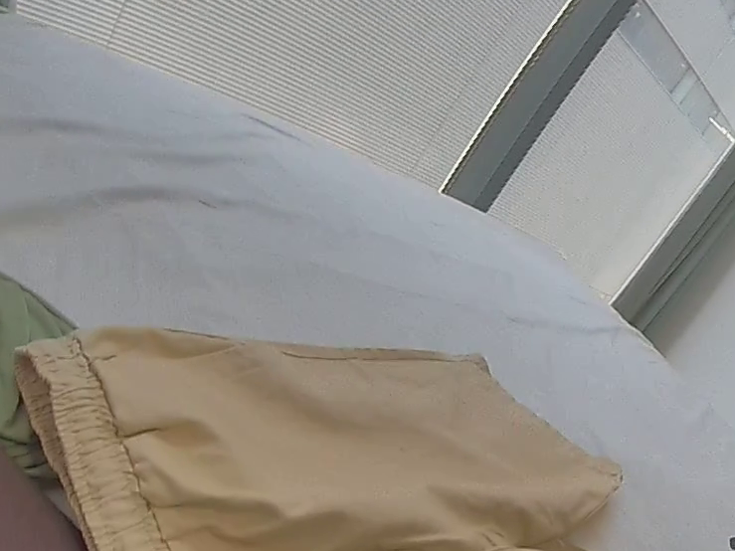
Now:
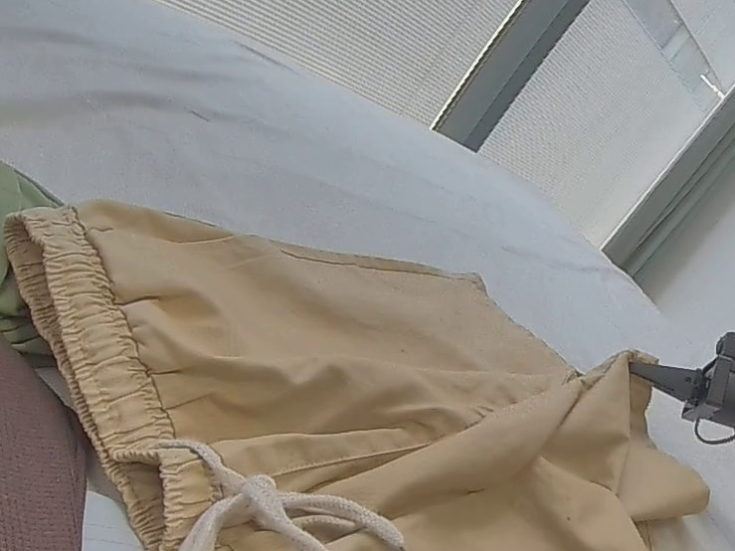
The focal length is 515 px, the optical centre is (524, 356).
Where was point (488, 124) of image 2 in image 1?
[501, 179]
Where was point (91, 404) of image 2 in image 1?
[97, 536]
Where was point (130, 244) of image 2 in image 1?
[133, 372]
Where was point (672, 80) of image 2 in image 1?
[682, 124]
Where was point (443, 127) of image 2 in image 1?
[453, 187]
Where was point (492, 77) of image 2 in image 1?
[501, 134]
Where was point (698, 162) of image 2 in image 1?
[709, 209]
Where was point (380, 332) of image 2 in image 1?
[377, 433]
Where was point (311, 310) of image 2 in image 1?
[309, 418]
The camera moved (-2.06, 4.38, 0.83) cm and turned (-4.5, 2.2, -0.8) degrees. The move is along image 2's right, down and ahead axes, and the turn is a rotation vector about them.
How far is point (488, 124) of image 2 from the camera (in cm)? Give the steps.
In image 1: (501, 179)
Lens distortion: too large to triangulate
Depth ≈ 147.7 cm
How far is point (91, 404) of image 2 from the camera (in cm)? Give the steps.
In image 1: (97, 536)
Lens distortion: too large to triangulate
Depth ≈ 16.5 cm
